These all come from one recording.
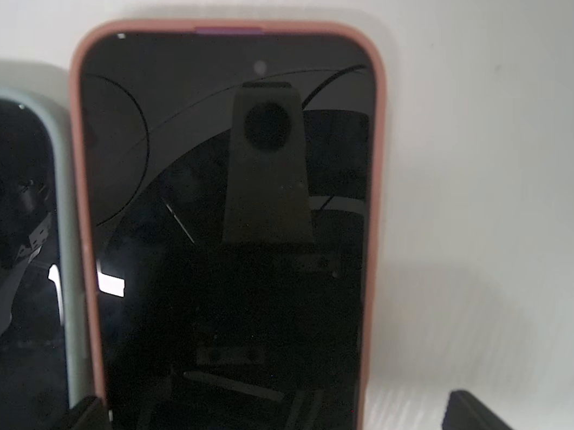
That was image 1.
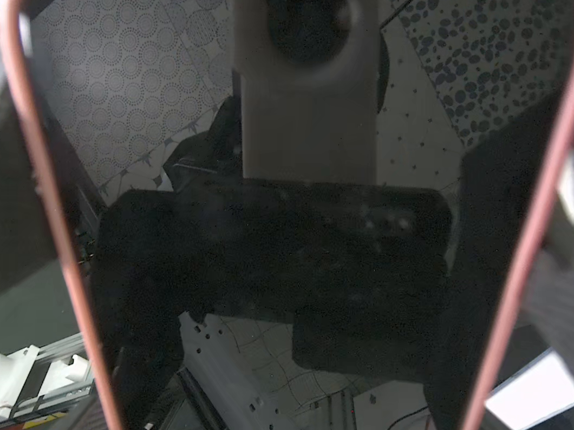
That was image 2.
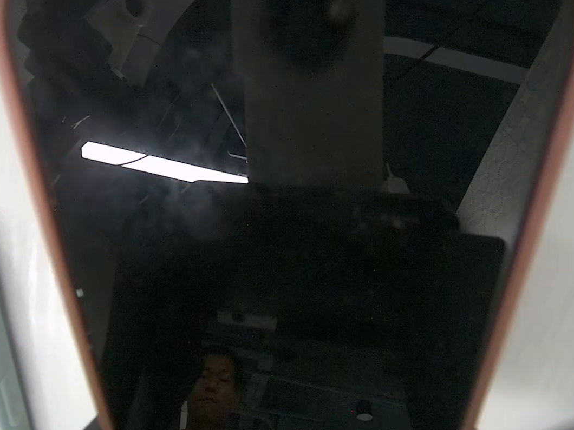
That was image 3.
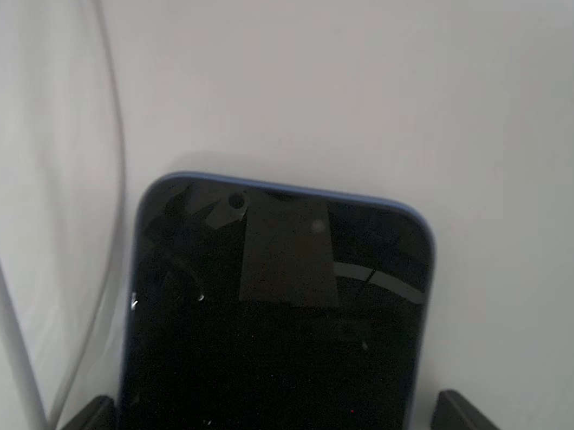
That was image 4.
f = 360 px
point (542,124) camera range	97mm
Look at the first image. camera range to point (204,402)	103mm
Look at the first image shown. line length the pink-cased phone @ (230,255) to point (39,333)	55mm
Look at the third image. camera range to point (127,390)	81mm
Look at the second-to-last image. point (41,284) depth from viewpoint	110mm
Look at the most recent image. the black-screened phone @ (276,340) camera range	90mm
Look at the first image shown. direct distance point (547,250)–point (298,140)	80mm
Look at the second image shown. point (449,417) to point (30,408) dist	962mm
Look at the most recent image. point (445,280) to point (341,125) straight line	48mm
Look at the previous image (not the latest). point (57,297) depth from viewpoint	111mm
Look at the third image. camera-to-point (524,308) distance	107mm
